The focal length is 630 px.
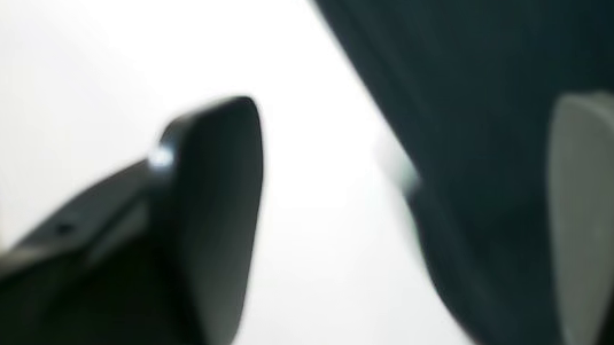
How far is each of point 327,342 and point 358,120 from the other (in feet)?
0.285

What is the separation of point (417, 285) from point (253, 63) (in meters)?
0.128

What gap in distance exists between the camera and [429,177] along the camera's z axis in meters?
0.226

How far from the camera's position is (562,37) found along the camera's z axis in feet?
0.666

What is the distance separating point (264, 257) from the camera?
267 mm

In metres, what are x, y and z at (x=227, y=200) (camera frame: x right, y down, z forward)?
(-0.012, 0.004, 0.100)

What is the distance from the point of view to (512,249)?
20.2cm

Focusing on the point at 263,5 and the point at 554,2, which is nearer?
the point at 554,2

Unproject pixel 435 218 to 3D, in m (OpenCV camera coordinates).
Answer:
(0.047, 0.017, 0.222)

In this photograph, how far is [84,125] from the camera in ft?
1.172

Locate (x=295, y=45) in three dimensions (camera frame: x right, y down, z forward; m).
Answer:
(-0.004, -0.055, 0.274)

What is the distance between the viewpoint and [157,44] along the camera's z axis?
330 mm

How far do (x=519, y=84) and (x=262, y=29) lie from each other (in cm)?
12.6

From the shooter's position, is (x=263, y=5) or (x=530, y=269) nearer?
(x=530, y=269)

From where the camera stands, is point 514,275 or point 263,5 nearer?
point 514,275

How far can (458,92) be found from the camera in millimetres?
224

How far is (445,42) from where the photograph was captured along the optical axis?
23.1cm

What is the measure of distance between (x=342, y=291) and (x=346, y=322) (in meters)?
0.012

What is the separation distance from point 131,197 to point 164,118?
0.238 metres

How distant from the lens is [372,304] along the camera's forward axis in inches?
9.14

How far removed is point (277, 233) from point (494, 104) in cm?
10.5
